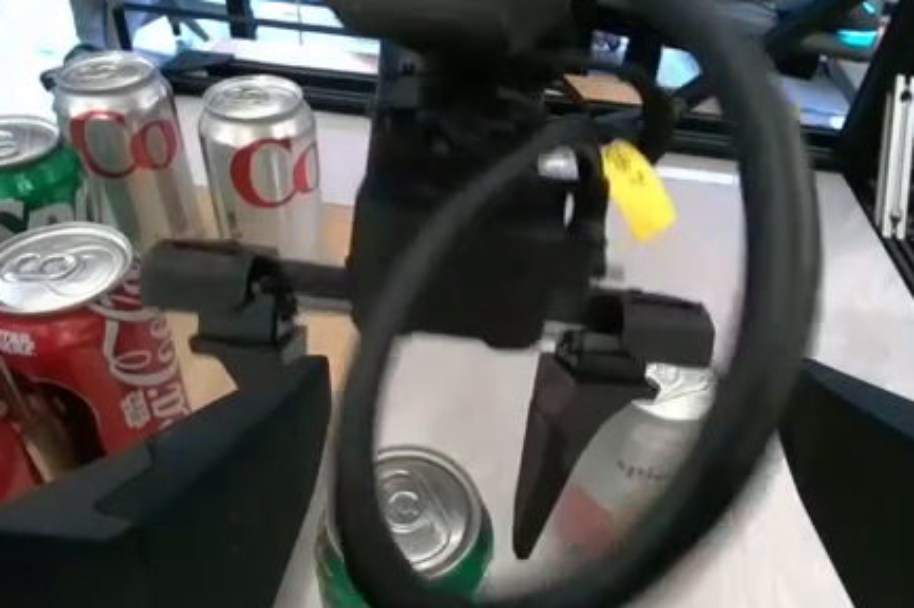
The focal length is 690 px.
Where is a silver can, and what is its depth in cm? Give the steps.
Location: (258, 123)
Edges: (207, 174), (318, 164)
Apparent size = sqrt((318 - 207)^2 + (174 - 164)^2) = 111 px
True size ≈ 6.0 cm
Depth = focal length * true size / apparent size = 690 * 6.0 / 111 = 37.3 cm
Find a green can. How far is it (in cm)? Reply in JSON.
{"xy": [9, 178], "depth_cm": 30.8}
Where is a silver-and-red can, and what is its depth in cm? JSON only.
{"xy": [79, 338], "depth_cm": 24.3}
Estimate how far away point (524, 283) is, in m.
0.165
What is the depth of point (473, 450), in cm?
40.2
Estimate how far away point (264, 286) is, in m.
0.193
